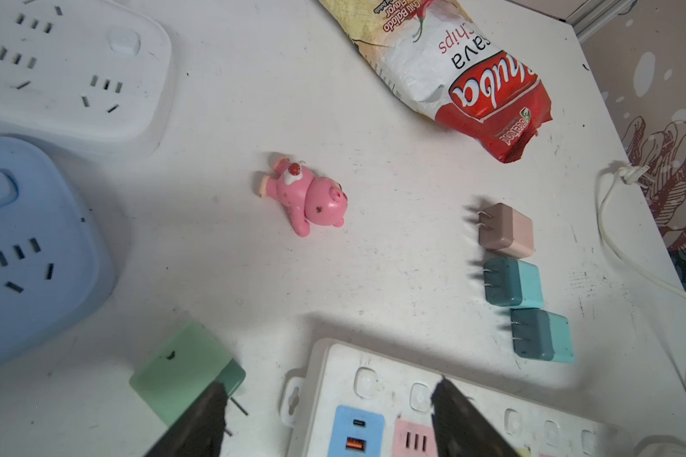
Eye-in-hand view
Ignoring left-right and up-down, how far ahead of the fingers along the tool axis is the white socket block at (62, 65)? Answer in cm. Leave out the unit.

12.9

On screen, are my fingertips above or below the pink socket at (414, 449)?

Above.

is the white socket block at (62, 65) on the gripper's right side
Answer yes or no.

No.

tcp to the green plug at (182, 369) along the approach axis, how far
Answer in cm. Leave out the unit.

4.4

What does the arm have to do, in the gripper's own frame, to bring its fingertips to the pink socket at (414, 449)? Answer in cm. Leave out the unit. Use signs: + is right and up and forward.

[5.6, -10.9, 4.2]

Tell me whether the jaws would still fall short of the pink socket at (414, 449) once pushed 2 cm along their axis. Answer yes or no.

Yes.

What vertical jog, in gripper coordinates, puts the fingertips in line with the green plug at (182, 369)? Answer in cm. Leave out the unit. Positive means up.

-4.2

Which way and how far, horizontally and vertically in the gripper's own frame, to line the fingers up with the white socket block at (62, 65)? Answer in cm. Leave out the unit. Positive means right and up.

[-15.1, 9.3]

